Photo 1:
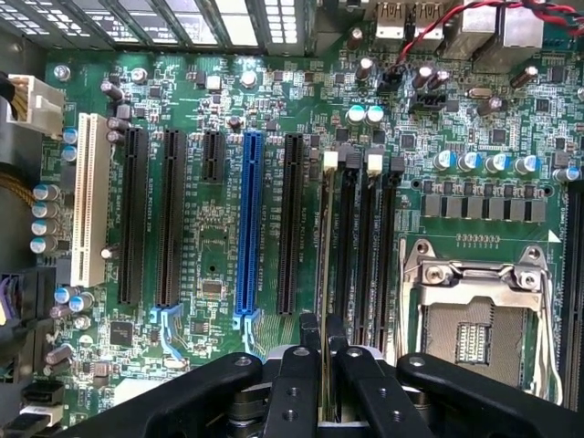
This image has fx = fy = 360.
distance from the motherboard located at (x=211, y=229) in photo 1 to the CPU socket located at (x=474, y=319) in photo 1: 6 in
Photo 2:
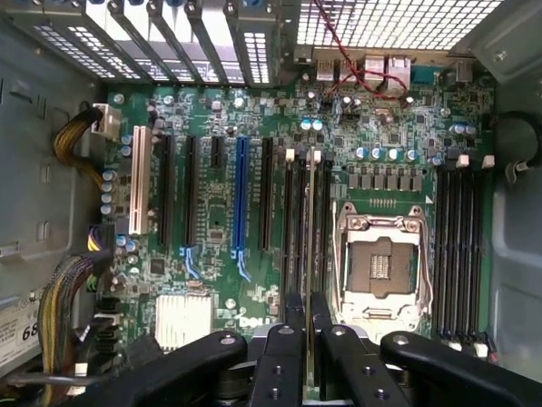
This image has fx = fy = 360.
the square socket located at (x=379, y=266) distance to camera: 11 in
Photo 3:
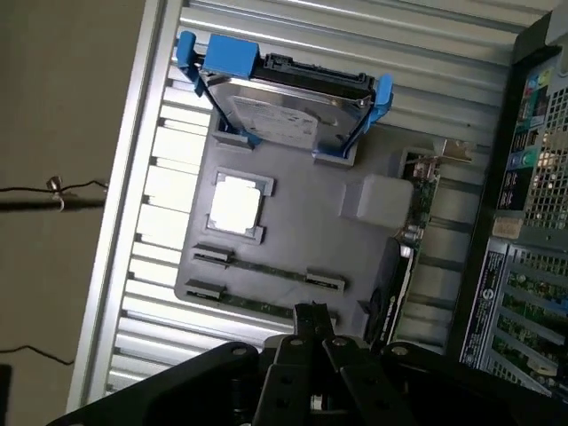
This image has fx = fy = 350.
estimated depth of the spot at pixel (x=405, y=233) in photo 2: 11 in
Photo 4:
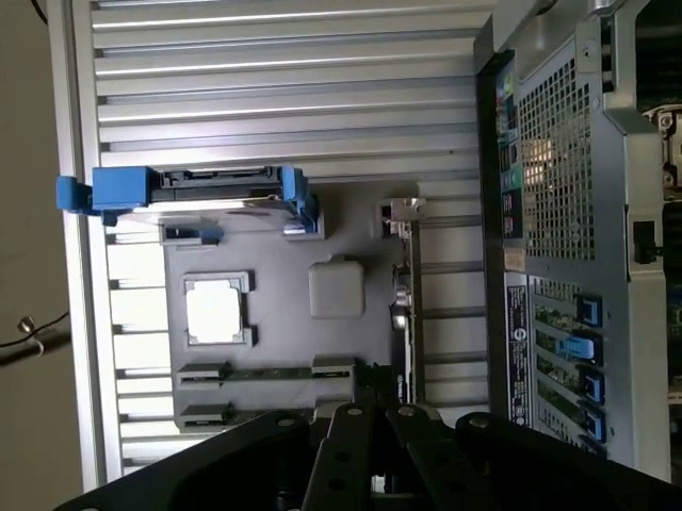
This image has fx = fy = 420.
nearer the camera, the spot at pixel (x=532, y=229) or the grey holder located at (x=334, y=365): The spot at pixel (x=532, y=229)
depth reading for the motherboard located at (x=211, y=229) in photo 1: 7 in
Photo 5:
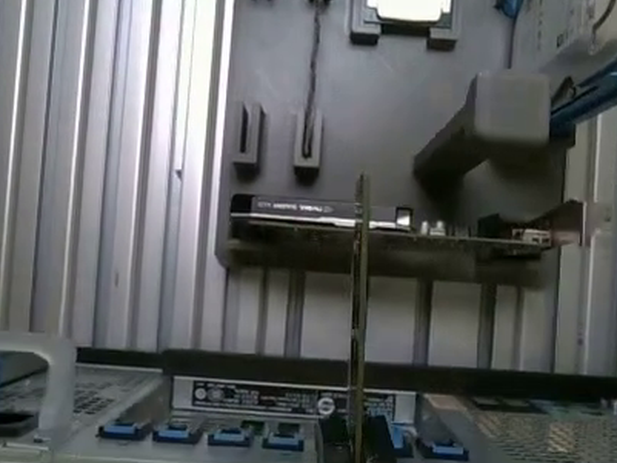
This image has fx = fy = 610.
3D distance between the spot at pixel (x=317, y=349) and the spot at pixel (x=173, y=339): 4 in
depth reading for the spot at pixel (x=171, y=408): 14 in
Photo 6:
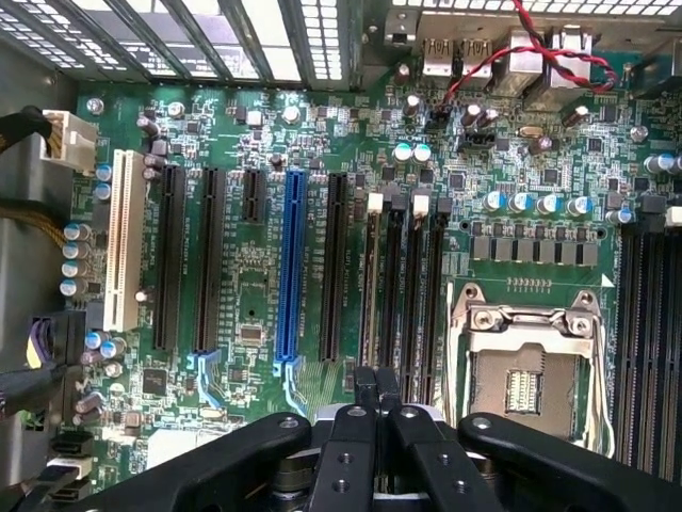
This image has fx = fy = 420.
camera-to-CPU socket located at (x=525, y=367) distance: 8 in
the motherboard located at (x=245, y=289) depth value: 8 in
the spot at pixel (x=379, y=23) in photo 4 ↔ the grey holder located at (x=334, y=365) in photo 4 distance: 11 in
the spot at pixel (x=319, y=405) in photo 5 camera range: 14 in
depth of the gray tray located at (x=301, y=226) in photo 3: 13 in
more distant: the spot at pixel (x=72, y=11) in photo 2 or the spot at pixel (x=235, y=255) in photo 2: The spot at pixel (x=235, y=255) in photo 2
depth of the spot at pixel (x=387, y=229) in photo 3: 13 in
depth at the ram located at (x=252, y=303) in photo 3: 13 in
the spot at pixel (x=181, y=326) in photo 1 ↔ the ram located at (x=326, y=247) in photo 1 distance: 3 in
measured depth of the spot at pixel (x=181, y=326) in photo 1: 7 in
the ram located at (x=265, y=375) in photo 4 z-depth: 13 in
